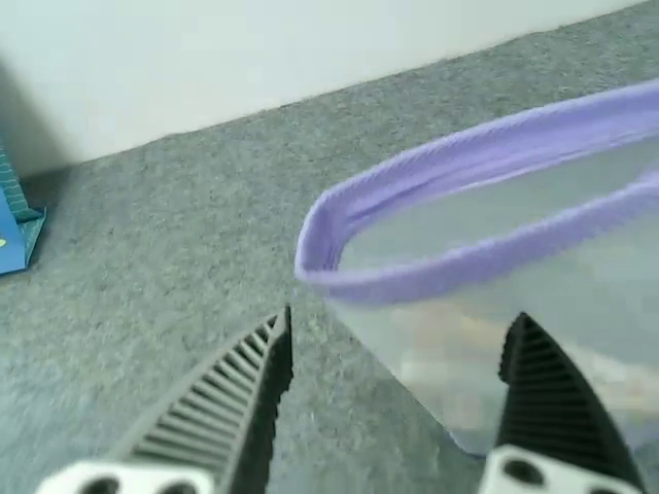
> Pixel (x=193, y=133) to pixel (x=326, y=86), how far (centimetres)? Format: JSON
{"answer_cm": 15.9}
> Quick one: pixel (x=198, y=385) or pixel (x=193, y=133), which is farther out from the camera? Format: JSON
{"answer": "pixel (x=193, y=133)"}
> Which is more close to camera, pixel (x=326, y=86) or pixel (x=325, y=477)? Format: JSON
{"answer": "pixel (x=325, y=477)"}
> How far is pixel (x=396, y=407) from pixel (x=81, y=101) (centimetres)? Format: JSON
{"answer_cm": 42.0}
> Any idea how far pixel (x=198, y=385) is from pixel (x=117, y=154) (centimetres)? Format: JSON
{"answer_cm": 48.7}
> Report the depth value at pixel (x=117, y=154). (Unit: centimetres) Format: JSON
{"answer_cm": 51.4}
> Find the depth of pixel (x=396, y=407). (Unit: centimetres) Format: JSON
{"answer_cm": 29.3}
> What distance is pixel (x=81, y=101) from the camera at (centimetres)? Format: JSON
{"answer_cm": 46.9}
